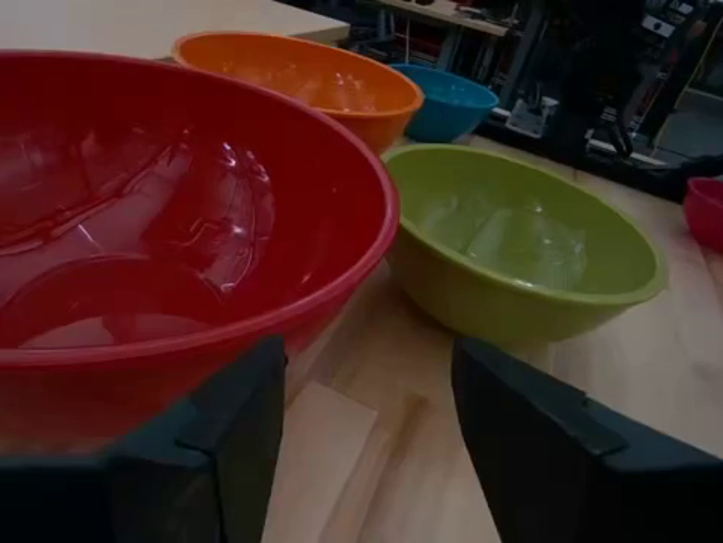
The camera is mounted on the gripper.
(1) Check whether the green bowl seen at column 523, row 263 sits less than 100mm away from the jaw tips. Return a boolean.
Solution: false
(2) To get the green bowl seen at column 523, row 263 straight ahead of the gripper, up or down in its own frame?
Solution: down
